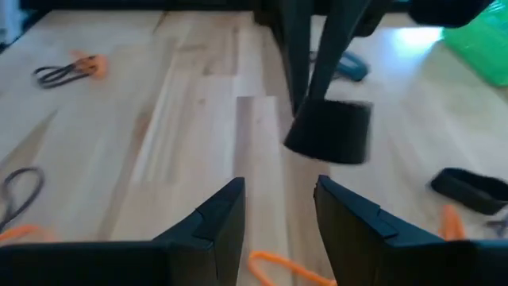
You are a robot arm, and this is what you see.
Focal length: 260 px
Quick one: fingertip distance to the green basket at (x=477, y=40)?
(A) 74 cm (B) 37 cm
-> B
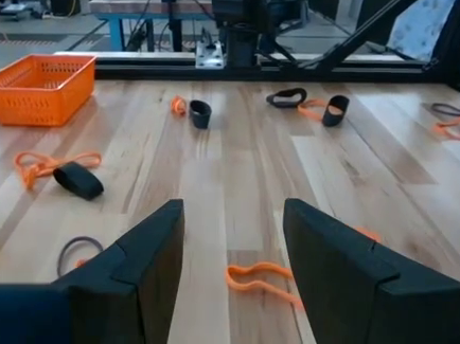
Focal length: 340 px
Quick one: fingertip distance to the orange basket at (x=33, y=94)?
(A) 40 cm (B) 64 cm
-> A
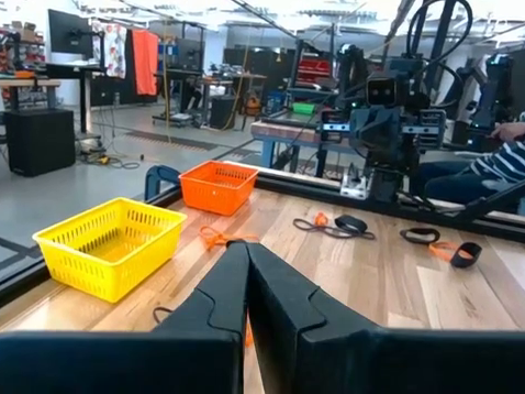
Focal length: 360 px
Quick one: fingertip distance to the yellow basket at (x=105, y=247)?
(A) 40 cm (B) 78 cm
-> A
